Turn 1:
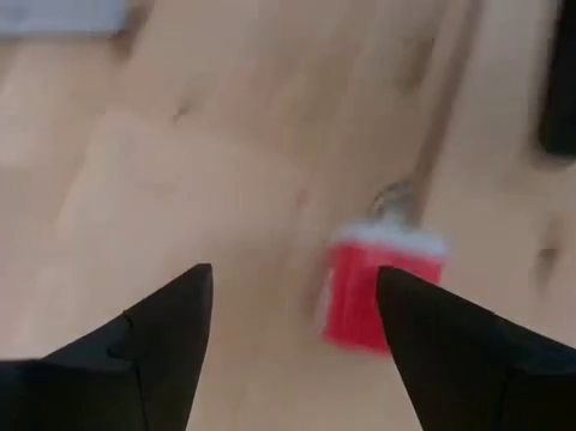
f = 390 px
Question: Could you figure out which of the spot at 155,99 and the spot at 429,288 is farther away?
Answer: The spot at 155,99

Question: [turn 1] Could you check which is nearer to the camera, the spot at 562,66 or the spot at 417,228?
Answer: The spot at 562,66

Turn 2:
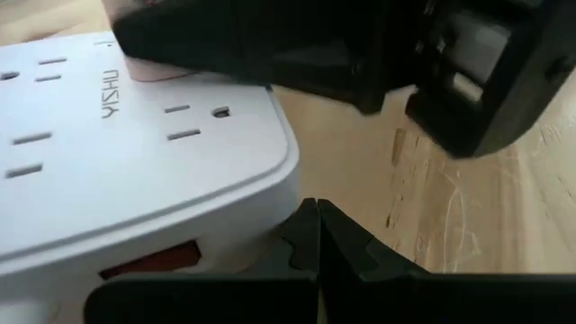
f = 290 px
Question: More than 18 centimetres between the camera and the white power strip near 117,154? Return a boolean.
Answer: False

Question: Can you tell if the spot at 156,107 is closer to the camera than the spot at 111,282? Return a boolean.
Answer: False

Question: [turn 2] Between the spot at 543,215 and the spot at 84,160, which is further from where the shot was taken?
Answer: The spot at 543,215

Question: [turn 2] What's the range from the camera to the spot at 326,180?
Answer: 12.5 centimetres

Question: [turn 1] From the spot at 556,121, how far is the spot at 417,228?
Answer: 5.6 centimetres

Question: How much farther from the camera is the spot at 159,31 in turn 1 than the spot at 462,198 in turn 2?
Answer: 3.5 centimetres

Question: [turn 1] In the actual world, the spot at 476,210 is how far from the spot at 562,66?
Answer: 5.9 centimetres

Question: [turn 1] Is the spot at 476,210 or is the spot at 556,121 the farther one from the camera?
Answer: The spot at 476,210

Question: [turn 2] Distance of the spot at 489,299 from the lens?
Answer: 3.5 centimetres

